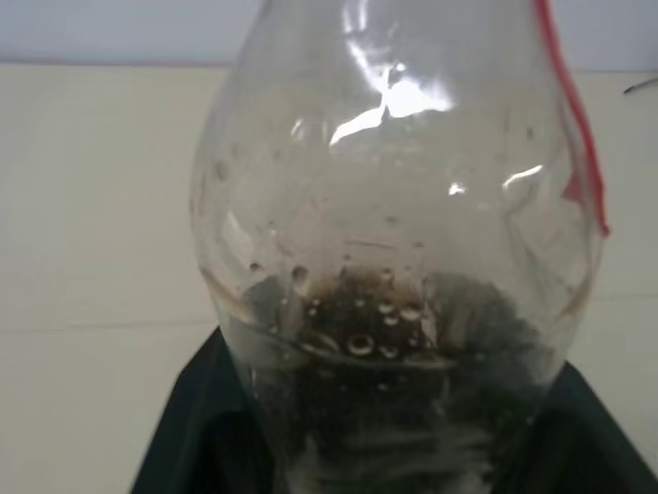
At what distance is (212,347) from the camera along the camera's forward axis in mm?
73

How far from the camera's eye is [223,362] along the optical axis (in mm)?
70

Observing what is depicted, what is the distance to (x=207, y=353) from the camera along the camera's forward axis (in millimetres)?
72
